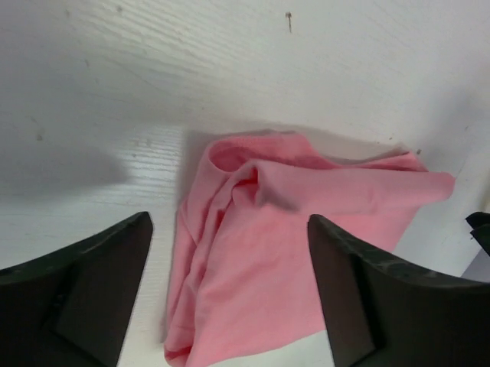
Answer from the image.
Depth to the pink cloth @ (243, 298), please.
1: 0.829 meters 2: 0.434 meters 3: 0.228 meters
3: 0.228 meters

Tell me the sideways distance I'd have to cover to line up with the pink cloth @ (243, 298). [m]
right: 0.009 meters

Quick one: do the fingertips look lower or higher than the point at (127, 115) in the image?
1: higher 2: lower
2: lower

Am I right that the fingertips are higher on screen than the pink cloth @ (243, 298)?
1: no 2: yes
2: yes

